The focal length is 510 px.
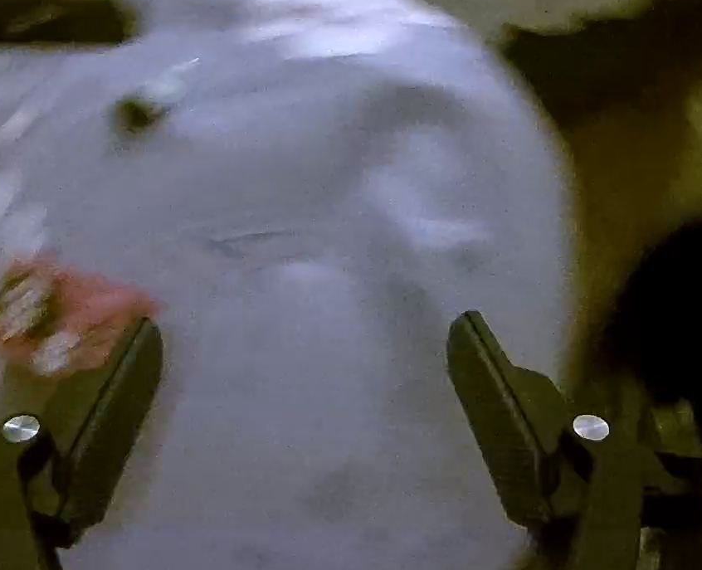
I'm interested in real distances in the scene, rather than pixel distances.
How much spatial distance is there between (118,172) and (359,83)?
0.15m

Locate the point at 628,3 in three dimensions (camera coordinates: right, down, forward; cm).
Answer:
(45.9, -42.0, 64.1)

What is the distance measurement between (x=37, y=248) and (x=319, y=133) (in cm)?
17.3

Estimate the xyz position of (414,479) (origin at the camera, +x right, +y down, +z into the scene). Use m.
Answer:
(0.022, 0.067, 0.165)

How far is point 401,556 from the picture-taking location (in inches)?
6.10

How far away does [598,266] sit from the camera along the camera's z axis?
0.79m

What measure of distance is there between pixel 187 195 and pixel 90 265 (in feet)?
0.21

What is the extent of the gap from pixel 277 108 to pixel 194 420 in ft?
0.55

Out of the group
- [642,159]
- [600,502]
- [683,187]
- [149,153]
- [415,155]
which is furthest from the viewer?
[642,159]

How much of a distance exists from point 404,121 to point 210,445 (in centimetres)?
17.1

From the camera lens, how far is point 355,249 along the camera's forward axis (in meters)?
0.21

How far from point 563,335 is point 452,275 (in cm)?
5.2

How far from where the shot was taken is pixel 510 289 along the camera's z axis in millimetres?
192

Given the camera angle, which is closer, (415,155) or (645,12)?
(415,155)

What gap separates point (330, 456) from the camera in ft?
0.57

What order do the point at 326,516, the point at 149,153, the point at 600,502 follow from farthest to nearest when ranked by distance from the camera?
the point at 149,153, the point at 326,516, the point at 600,502

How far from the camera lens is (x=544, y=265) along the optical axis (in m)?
0.20

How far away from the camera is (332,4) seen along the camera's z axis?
0.31m

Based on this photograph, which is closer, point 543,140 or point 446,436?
point 446,436

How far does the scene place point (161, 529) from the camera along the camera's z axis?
0.17 metres

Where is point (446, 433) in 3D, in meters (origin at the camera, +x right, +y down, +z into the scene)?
(0.033, 0.051, 0.170)

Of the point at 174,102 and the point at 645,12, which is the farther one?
the point at 645,12

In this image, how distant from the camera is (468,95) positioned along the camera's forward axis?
0.24m
